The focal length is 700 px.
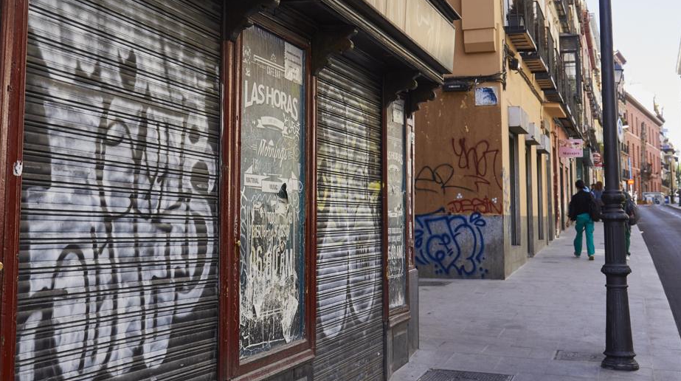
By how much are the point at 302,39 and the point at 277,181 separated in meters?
1.06

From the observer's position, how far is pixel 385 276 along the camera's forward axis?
246 inches

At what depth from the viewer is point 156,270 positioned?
125 inches

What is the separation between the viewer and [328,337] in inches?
201

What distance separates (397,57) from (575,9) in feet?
104

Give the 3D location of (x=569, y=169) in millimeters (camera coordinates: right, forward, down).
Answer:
(10638, 33016, -989)

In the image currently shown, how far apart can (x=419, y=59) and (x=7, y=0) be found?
4.32m

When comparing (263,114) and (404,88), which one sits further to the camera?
(404,88)

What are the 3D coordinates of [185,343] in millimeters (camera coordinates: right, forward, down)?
(-763, 3408, 754)

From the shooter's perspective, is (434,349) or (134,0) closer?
(134,0)

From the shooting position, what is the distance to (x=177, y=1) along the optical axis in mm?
3418

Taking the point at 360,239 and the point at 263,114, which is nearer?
the point at 263,114

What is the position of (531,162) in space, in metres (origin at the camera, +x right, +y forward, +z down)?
(4.97, 18.47, -0.73)

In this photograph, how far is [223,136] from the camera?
372 cm

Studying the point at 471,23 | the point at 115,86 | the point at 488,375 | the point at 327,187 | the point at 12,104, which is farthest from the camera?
the point at 471,23

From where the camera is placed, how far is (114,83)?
115 inches

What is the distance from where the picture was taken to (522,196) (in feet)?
51.7

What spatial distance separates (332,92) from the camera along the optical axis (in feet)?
17.5

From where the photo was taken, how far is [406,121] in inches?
280

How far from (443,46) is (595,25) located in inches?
2090

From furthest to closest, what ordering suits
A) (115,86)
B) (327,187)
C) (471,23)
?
1. (471,23)
2. (327,187)
3. (115,86)

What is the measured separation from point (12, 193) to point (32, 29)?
632 mm

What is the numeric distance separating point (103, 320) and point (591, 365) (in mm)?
5109
